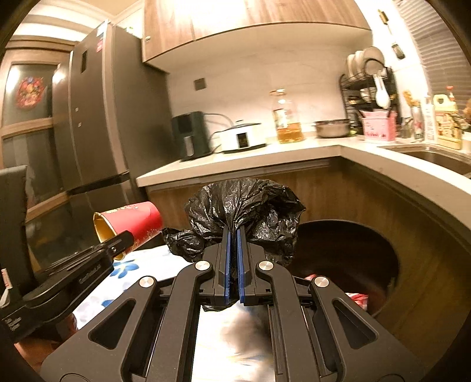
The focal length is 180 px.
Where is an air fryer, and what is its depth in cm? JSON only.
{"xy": [191, 135], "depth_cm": 106.9}
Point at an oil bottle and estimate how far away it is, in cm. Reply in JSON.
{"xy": [287, 117], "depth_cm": 96.8}
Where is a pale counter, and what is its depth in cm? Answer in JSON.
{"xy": [265, 159], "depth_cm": 71.7}
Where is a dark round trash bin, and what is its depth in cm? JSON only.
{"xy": [356, 254], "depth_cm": 26.3}
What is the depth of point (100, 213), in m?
0.173
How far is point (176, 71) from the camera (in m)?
1.171
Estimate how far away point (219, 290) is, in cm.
7.0
